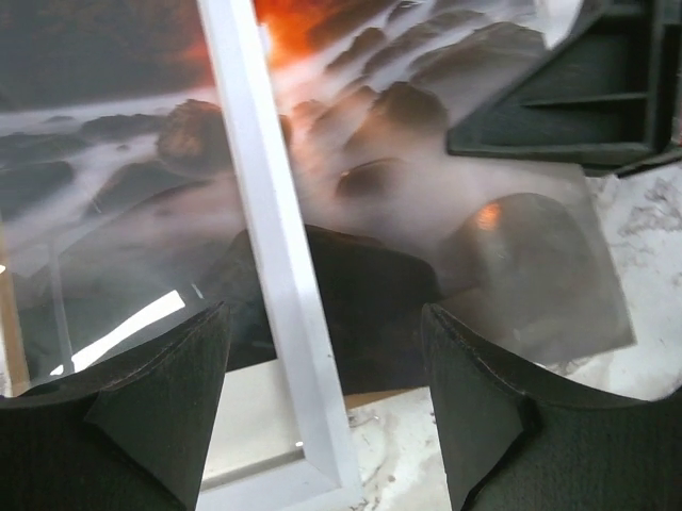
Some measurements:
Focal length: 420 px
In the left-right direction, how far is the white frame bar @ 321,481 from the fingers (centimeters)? Left: 0.5 cm
